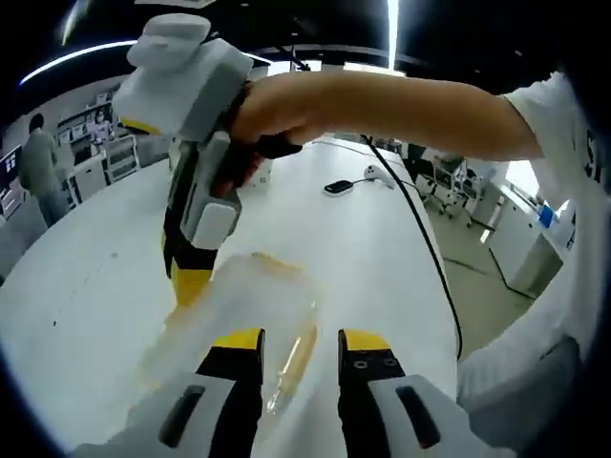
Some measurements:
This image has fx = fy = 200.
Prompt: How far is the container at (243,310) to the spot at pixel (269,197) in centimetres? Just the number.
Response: 33

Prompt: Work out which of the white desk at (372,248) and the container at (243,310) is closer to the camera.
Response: container

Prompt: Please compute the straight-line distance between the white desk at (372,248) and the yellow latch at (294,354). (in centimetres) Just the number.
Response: 24

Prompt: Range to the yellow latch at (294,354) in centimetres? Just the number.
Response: 20

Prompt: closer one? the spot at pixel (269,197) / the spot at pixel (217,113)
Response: spot at pixel (217,113)

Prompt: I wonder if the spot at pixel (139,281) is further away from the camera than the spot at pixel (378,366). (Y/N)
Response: Y

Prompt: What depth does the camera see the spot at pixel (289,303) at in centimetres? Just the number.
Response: 26

